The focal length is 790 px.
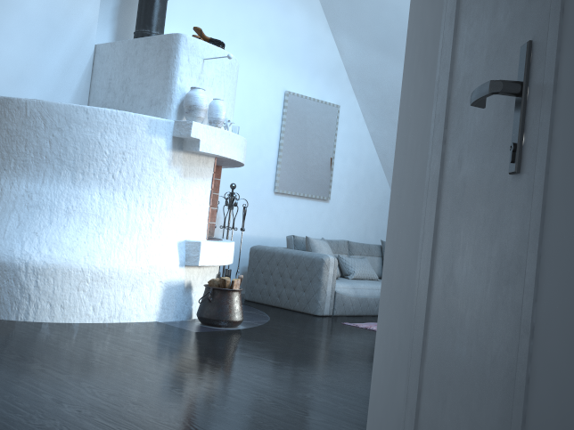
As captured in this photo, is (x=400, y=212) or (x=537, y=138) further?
(x=400, y=212)

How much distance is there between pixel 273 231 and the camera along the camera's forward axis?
30.1 feet

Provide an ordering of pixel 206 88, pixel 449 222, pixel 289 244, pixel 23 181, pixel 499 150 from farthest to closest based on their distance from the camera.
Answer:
1. pixel 289 244
2. pixel 206 88
3. pixel 23 181
4. pixel 449 222
5. pixel 499 150

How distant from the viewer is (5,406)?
320 cm

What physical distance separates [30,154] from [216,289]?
178 cm

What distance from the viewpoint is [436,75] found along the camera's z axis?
2.13m

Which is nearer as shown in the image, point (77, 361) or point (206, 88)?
point (77, 361)

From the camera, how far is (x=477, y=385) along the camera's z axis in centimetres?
144

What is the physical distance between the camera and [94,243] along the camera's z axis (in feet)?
18.8

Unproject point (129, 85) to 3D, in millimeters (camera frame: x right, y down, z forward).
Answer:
(-1341, -1101, 6640)

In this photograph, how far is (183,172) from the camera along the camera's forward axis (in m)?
6.37

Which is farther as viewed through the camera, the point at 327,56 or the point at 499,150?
the point at 327,56

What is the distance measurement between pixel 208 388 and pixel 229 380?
28 cm

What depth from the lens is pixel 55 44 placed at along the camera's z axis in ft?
22.2

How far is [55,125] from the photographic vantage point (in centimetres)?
582

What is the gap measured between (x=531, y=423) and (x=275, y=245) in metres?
8.11

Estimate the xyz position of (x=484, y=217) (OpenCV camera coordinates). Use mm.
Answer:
(369, 4, 1506)

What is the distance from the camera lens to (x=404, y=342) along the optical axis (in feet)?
7.41

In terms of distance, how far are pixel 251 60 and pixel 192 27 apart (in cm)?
91

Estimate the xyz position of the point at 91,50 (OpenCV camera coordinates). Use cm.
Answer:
(-177, -149, 703)

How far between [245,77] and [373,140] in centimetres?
238

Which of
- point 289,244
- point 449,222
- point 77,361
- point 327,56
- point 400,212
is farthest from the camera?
point 327,56

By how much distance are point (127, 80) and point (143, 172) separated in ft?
3.37
